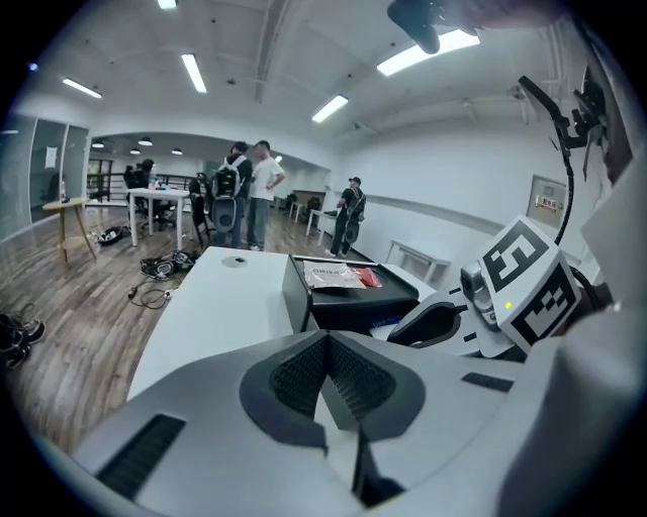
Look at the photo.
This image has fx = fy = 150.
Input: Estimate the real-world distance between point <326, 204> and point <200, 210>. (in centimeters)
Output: Looks like 361.8 centimeters.
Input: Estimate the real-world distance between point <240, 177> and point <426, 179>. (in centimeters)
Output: Looks like 284.6 centimeters.
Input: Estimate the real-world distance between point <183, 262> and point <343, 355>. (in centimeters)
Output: Looks like 191.7 centimeters.
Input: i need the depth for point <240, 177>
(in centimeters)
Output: Estimated at 172.9 centimeters.
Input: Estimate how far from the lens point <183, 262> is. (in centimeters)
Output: Point <183, 262> sits about 127.6 centimeters away.
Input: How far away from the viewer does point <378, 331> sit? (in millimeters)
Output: About 240 millimeters.
